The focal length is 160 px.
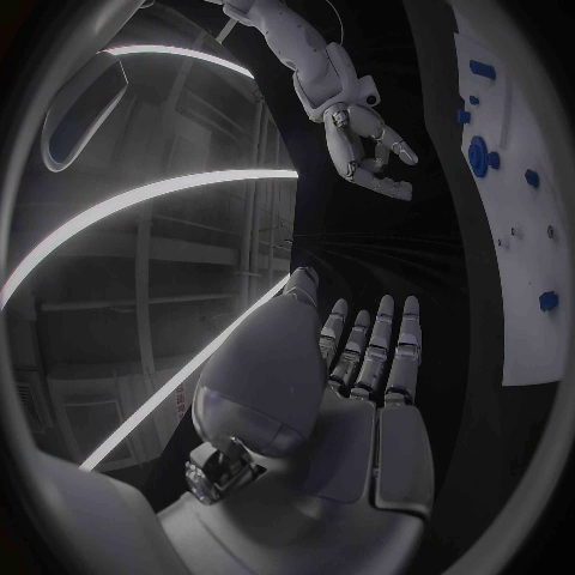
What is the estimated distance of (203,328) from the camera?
2.17 m
